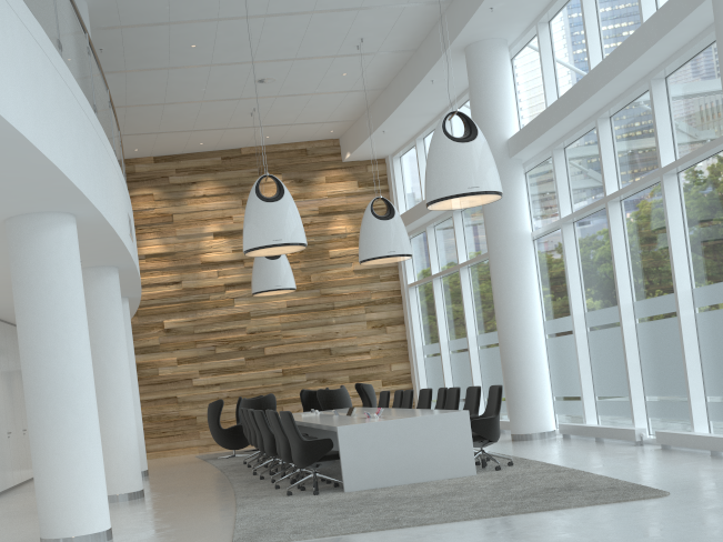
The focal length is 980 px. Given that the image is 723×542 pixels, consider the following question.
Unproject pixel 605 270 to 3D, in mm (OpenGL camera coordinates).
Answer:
(3305, -12, -13781)

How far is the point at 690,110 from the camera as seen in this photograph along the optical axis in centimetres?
1122

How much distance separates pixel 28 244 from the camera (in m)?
8.91

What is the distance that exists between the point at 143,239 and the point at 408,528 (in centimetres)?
1520

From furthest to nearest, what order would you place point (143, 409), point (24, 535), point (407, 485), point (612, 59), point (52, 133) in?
point (143, 409) → point (612, 59) → point (407, 485) → point (24, 535) → point (52, 133)

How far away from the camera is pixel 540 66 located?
50.8 ft

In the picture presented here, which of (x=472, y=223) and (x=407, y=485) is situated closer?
(x=407, y=485)

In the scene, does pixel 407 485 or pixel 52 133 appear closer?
pixel 52 133

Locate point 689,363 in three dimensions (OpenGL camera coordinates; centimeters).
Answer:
(368, -106, -1139)

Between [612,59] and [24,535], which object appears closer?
[24,535]

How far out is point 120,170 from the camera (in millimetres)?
12165

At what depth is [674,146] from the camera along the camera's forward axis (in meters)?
11.7

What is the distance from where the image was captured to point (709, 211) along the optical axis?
11.0 m

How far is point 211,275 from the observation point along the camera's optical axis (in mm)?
21901

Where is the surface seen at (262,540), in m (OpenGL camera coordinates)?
(-0.80, -2.19, -7.84)

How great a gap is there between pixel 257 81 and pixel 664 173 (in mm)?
8509

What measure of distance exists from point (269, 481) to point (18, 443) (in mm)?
7079

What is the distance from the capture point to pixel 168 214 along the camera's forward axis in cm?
2194

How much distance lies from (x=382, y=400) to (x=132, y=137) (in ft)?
25.5

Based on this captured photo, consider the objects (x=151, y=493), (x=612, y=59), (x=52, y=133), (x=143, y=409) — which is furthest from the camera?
(x=143, y=409)

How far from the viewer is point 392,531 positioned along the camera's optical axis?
7690mm

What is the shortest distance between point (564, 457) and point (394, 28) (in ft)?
25.1

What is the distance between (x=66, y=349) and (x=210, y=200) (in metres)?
13.5
